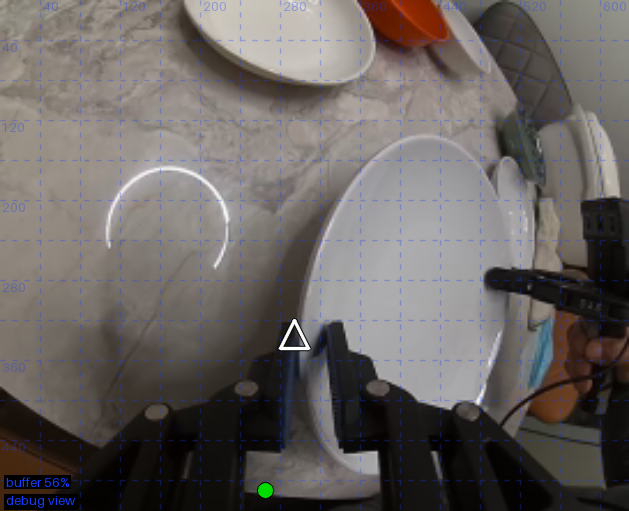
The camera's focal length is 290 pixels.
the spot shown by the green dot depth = 0.158 m.
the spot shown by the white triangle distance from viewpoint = 0.109 m.
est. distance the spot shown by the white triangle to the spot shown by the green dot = 0.150 m.
